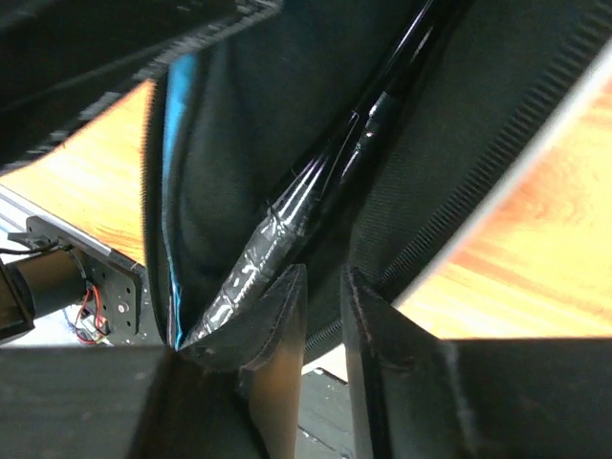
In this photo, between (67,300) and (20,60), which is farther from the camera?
(67,300)

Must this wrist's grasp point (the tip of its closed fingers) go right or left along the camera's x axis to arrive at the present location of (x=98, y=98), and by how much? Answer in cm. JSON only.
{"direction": "left", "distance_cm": 4.8}

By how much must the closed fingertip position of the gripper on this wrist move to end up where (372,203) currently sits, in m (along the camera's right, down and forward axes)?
(0.026, -0.028, 0.018)

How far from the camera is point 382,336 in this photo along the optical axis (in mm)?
83

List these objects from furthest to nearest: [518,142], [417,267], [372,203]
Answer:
[372,203] > [417,267] > [518,142]

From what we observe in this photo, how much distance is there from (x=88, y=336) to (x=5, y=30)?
490mm

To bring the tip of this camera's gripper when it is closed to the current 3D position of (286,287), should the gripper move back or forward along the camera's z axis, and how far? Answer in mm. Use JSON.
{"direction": "back", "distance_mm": 29}

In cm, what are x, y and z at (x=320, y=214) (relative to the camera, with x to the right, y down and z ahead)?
(0.7, -0.6, 17.7)

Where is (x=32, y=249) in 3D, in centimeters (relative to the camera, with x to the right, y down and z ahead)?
(-31.6, 2.3, 48.7)

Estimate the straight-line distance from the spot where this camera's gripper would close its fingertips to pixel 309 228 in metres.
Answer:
0.03

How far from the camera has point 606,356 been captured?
0.03 meters

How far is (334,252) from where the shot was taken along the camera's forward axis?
0.18 meters

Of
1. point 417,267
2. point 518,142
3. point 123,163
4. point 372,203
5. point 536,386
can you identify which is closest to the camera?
point 536,386

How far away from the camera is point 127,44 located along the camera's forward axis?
0.09 meters

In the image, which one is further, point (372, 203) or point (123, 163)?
point (123, 163)

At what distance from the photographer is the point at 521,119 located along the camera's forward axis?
0.386 feet

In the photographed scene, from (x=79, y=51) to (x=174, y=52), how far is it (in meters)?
0.02

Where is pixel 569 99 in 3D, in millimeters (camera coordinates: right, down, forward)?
(73, -36, 109)

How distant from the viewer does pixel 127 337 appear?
17.43 inches

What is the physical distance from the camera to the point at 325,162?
0.564 feet

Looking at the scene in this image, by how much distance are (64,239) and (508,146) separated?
473mm

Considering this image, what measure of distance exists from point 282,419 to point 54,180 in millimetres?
465

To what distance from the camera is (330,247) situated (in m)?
0.18

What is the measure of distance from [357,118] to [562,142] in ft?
0.35

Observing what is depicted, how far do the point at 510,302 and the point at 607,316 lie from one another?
0.05 m

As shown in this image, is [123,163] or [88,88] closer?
[88,88]

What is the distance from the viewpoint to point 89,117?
0.305ft
